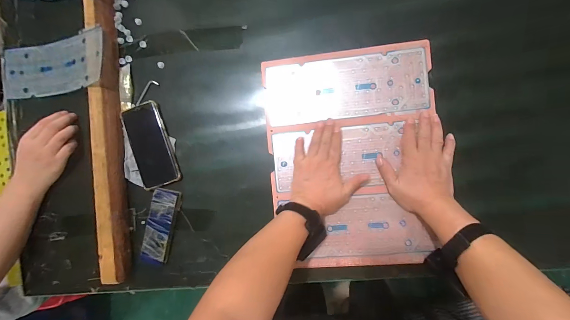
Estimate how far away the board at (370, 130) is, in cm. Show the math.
Edges: (350, 49), (350, 266)
Real size parallel to the image plane ~ 38.7 cm
Size in pixels = 266 - 49 = 217 px
Focal length ~ 260 px
Distance from the camera = focal length * real size / size in pixels = 260 * 38.7 / 217 = 46.4 cm
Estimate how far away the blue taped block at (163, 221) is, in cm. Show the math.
Edges: (169, 189), (151, 261)
Real size parallel to the image plane ~ 14.4 cm
Size in pixels = sqrt((169 - 151)**2 + (261 - 189)**2) = 74 px
Distance from the camera = focal length * real size / size in pixels = 260 * 14.4 / 74 = 50.6 cm
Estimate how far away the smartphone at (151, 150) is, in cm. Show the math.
Edges: (137, 105), (164, 185)
Real size parallel to the image plane ~ 16.4 cm
Size in pixels = sqrt((164 - 137)**2 + (185 - 105)**2) = 84 px
Distance from the camera = focal length * real size / size in pixels = 260 * 16.4 / 84 = 50.8 cm
